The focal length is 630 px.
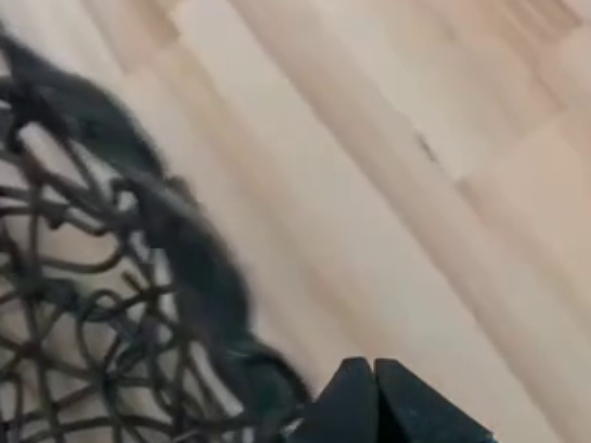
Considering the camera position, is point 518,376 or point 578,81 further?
point 578,81

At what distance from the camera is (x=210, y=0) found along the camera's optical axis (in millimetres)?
257

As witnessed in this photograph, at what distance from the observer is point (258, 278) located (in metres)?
0.22

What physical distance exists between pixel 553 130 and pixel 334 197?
0.259 feet

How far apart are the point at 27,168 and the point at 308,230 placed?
4.24 inches

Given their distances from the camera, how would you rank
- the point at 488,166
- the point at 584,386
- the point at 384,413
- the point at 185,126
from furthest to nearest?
the point at 185,126 → the point at 488,166 → the point at 584,386 → the point at 384,413

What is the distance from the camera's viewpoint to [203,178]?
238 mm

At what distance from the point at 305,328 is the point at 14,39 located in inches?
6.80

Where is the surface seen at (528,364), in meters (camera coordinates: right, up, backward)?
(0.075, -0.046, -0.199)

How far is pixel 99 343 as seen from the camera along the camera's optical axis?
224 mm

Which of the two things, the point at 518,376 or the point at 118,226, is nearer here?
the point at 518,376

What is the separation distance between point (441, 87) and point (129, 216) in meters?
0.12

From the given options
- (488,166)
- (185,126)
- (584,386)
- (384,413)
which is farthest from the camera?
(185,126)

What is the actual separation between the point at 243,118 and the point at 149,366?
0.319 feet

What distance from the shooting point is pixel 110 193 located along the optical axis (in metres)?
0.23

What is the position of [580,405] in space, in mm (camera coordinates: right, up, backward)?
(90, -58, -193)

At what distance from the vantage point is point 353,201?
225mm

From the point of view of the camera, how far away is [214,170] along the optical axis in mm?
238

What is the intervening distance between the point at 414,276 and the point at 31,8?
0.638 ft

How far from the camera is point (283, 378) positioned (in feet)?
0.68

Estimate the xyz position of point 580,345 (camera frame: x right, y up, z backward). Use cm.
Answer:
(9.2, -4.0, -19.8)

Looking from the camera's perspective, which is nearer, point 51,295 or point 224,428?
point 224,428

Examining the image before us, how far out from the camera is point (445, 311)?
0.684 ft
